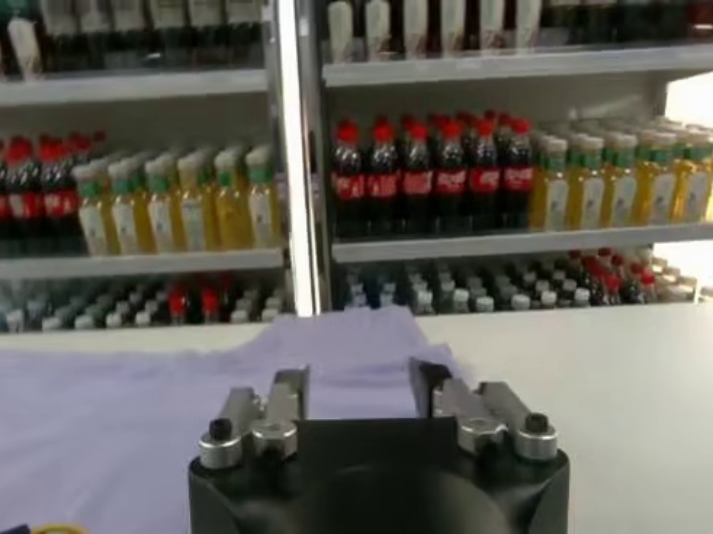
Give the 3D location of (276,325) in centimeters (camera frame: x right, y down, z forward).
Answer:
(-8.2, 6.0, 48.9)

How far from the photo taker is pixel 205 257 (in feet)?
3.330

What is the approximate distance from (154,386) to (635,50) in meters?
1.019

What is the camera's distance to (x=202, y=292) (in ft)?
3.824

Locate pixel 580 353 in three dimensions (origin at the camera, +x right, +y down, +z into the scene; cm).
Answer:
(19.6, 7.6, 42.1)

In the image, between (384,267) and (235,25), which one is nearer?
(235,25)

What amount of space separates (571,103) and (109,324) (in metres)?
1.284

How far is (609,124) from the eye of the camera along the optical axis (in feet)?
3.901

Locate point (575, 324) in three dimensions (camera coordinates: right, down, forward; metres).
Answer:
(0.215, 0.056, 0.472)

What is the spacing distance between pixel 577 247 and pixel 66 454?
981 millimetres

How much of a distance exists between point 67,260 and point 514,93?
1154 millimetres

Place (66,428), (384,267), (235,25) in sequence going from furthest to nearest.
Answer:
(384,267) > (235,25) > (66,428)

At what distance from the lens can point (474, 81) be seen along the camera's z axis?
125.3 centimetres

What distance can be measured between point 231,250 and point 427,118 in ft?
1.912

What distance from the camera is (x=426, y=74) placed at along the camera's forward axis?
93.5 cm

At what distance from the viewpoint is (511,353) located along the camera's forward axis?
0.426m

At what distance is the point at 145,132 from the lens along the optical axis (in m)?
1.287

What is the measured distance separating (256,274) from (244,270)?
3.2 cm

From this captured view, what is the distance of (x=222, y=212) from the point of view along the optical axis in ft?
3.361

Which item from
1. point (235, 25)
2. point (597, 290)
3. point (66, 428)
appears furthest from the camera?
point (597, 290)

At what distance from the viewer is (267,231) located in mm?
1019

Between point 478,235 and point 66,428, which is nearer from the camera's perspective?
point 66,428

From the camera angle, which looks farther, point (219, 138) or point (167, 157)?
point (219, 138)
